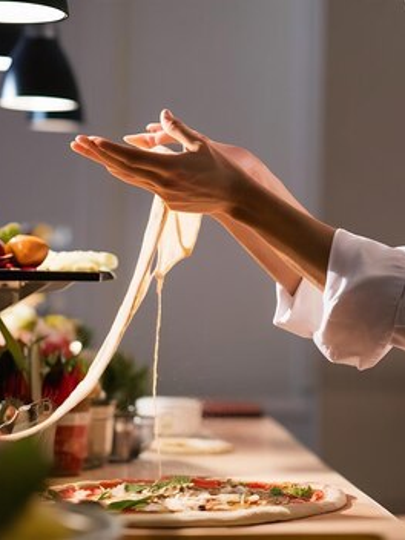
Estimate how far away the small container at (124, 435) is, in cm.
276.6
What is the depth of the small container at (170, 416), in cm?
318.4
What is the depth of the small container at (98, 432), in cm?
267.9
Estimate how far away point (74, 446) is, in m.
2.453
